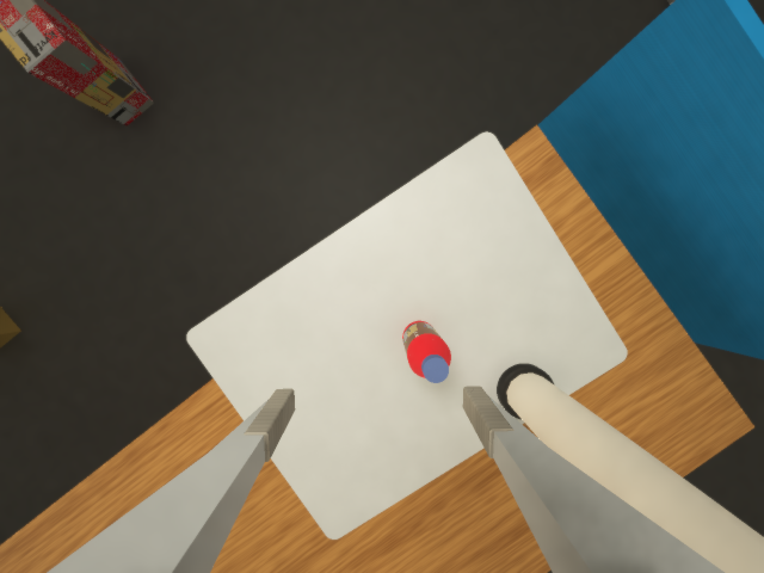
How far is the bottle from where the picture was taken? Answer: 14.7 in
I need to know whether the spot at pixel (330, 282) is less than 28 in from the hand's fingertips. Write 1 for yes and 0 for no. Answer: 1
left or right of the gripper, the bottle? Answer: right
